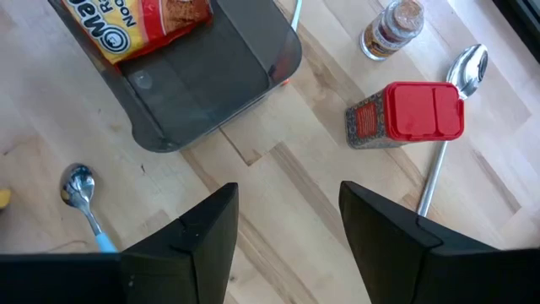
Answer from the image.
1. Which side edge of the image is the red-lidded jar not close to, right or left?
[A] left
[B] right
[A] left
2. If the small bottle at (396, 25) were pushed to the right in the image, would it end up nearer the photo's centre?
[A] no
[B] yes
[A] no
3. To check whether a tray fits between them, you run a ruler from the small bottle at (396, 25) toward the ramen packet at (130, 26). Which way in the picture does it point, right or left?
[A] left
[B] right
[A] left
4. If a detector's box for the red-lidded jar landed squarely on the ramen packet at (130, 26), is the box displaced to the right or left of where it belongs?
[A] right
[B] left
[B] left
5. Which has less clearance from the photo's top edge, the red-lidded jar or the small bottle at (396, 25)?
[A] the small bottle
[B] the red-lidded jar
[A] the small bottle
